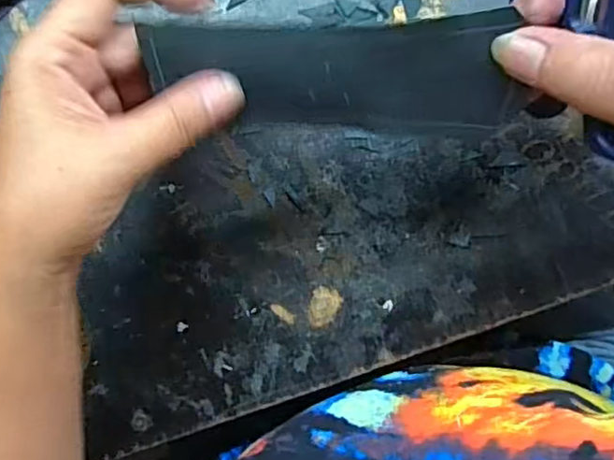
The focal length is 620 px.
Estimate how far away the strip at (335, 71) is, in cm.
24.5
